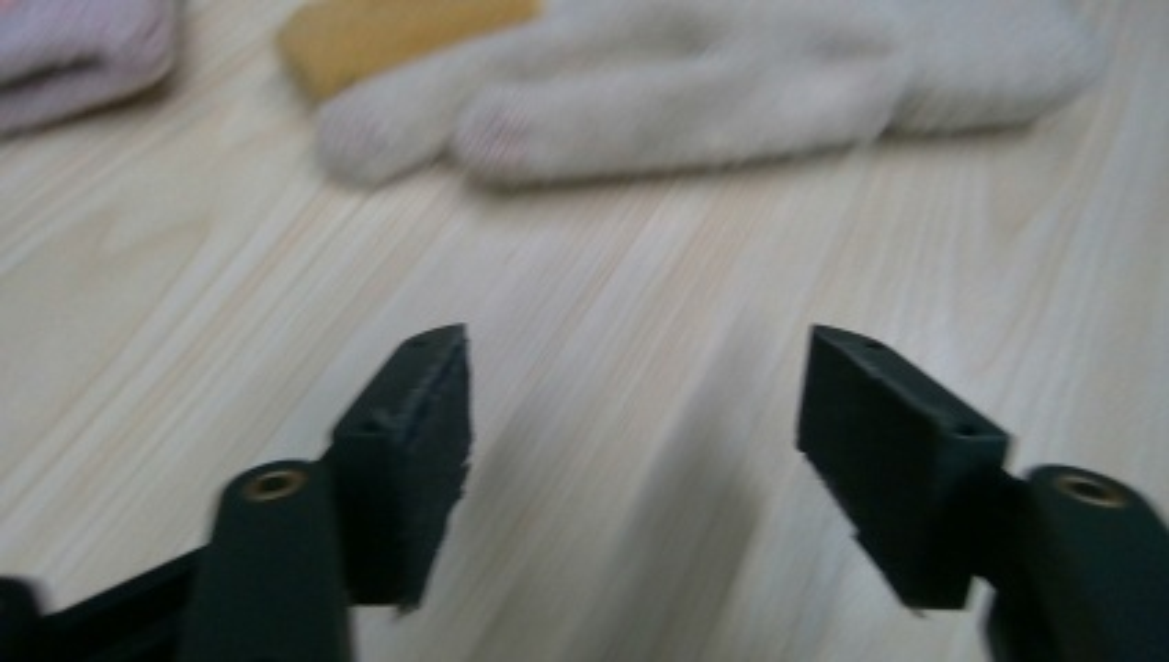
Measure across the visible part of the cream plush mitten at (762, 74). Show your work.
Real span ≈ 19.2 cm
Edges: (320, 111), (1098, 47)
Span in the image = √((1098 − 320)² + (111 − 47)²) = 781 px
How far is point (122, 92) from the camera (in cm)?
14.3
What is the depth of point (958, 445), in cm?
6.5
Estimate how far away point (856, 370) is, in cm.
8.2
